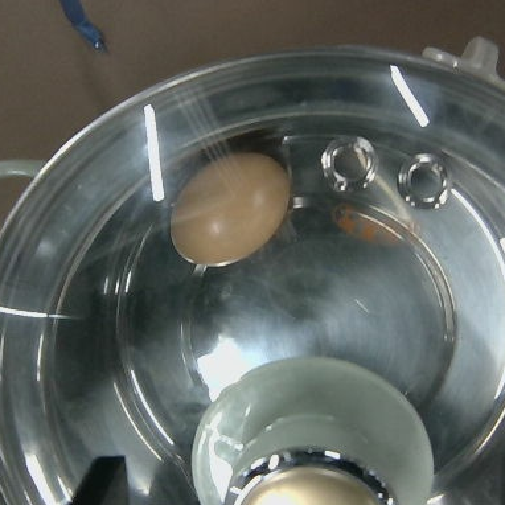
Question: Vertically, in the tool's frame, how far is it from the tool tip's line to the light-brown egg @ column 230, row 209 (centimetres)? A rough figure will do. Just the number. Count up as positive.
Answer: +6

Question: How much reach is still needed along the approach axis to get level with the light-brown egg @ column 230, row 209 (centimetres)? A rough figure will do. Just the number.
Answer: 11

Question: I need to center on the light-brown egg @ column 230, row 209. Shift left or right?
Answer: left

